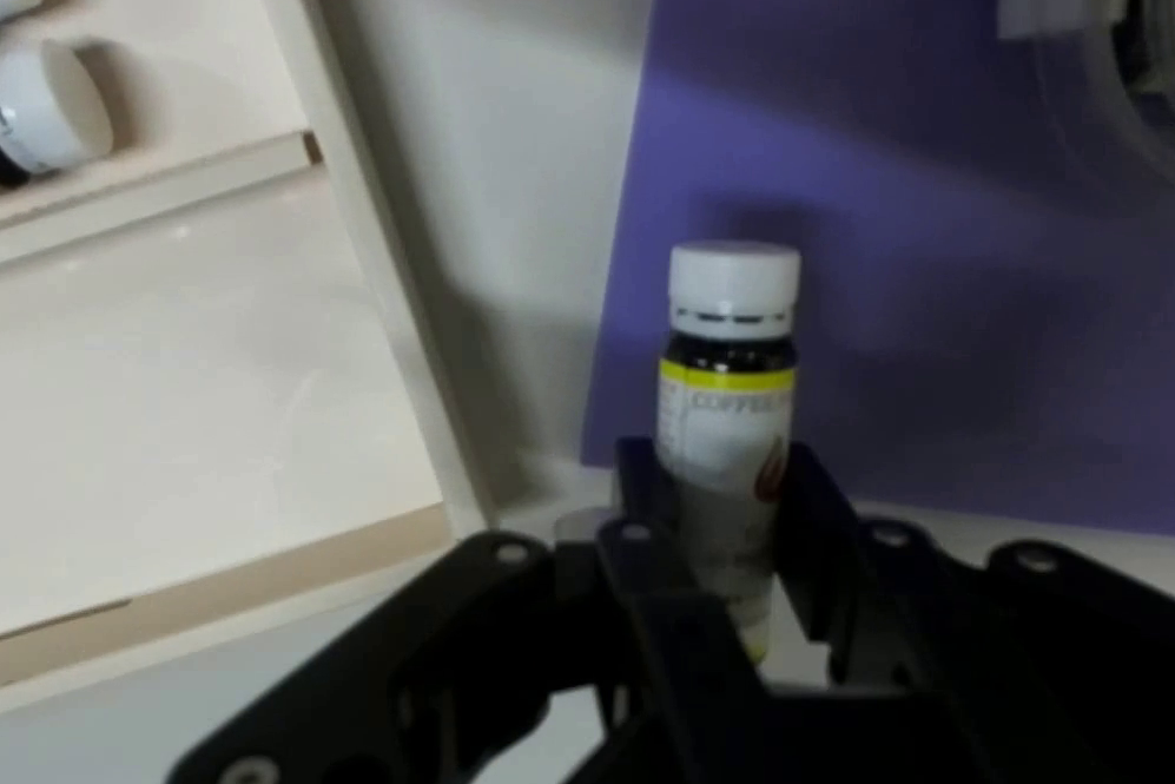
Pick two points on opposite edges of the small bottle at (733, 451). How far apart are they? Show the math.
True size ~ 2.3 cm
Edges: (655, 445), (786, 456)
Apparent size = sqrt((786 - 655)**2 + (456 - 445)**2) = 131 px
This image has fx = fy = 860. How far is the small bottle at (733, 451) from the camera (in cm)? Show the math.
Depth = focal length * true size / apparent size = 860 * 2.3 / 131 = 15.1 cm
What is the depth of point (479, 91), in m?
0.176
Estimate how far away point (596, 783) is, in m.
0.084
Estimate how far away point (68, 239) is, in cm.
17.5
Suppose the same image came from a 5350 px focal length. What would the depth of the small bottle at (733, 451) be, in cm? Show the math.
Depth = focal length * true size / apparent size = 5350 * 2.3 / 131 = 93.9 cm
